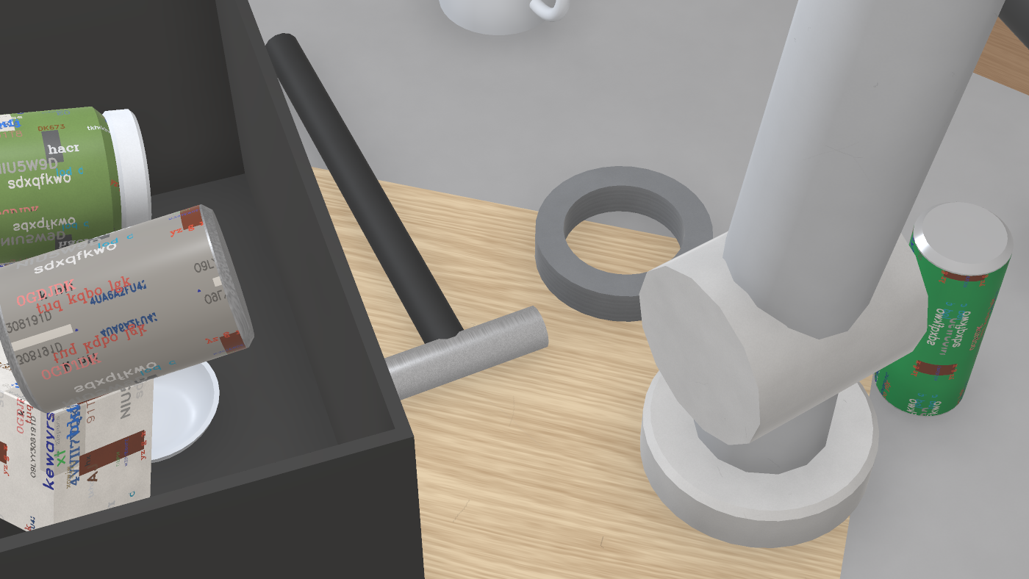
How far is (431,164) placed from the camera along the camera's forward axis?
111.0 centimetres

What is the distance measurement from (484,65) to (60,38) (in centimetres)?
31.9

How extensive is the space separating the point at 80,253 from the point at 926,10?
40.6cm

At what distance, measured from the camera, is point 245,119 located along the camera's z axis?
0.993m

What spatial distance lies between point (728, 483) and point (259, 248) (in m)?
0.344

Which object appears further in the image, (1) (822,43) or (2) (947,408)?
(2) (947,408)

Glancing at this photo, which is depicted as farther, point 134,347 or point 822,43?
point 134,347

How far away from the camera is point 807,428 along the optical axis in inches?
34.62

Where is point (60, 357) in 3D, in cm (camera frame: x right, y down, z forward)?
(-21.2, 3.2, 77.3)

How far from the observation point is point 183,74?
1.020 meters

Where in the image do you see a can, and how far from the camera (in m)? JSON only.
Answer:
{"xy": [957, 306], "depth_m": 0.893}

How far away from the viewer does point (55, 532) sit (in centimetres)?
66.2

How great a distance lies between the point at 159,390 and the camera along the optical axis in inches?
38.40

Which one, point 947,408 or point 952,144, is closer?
point 947,408

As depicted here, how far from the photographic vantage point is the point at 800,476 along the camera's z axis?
2.962 ft

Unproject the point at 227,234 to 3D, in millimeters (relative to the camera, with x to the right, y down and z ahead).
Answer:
(-184, -36, 1063)

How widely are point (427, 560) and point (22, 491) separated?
218 millimetres

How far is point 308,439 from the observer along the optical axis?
0.957 metres
